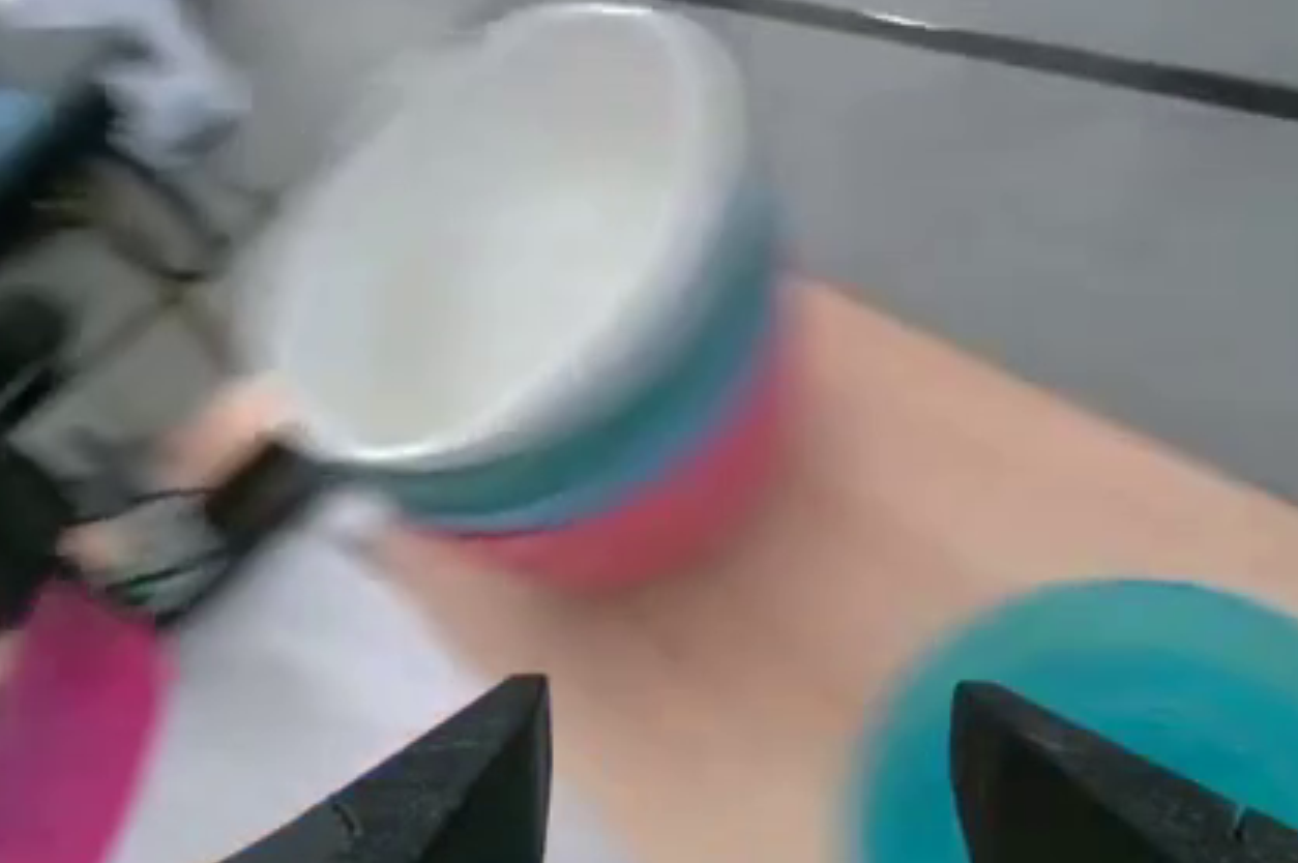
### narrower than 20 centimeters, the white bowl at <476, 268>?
yep

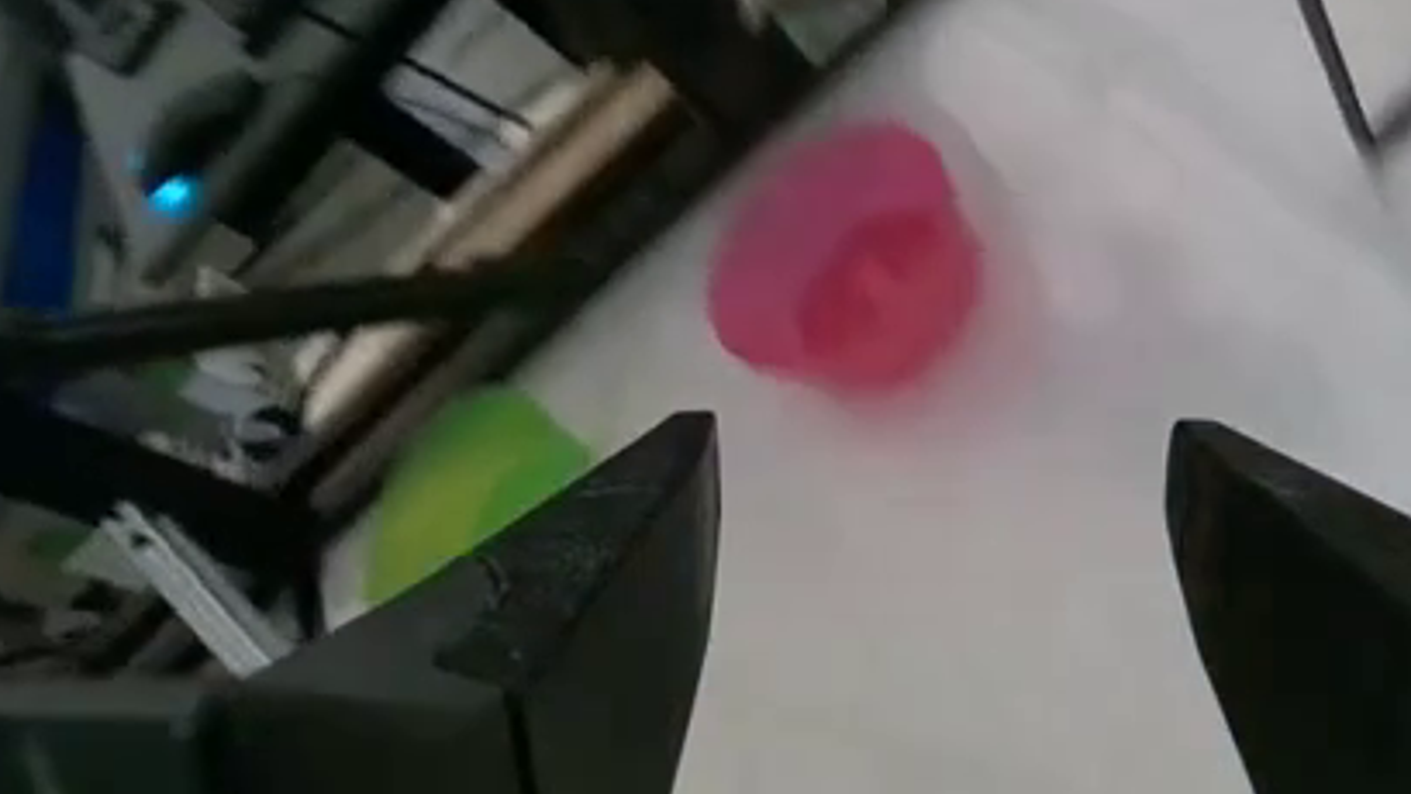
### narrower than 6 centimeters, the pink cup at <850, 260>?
nope

